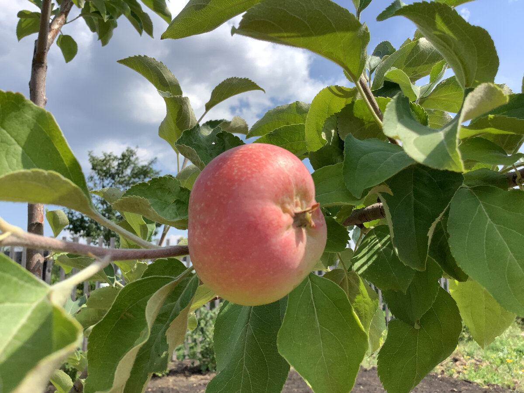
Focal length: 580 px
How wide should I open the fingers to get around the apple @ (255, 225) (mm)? Maybe 69 millimetres.
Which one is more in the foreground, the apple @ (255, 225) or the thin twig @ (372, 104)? The apple, I think.
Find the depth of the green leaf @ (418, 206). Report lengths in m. The camera is 0.276 metres from the green leaf @ (418, 206).
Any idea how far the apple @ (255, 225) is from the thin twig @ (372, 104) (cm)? The distance is about 12.0 centimetres.
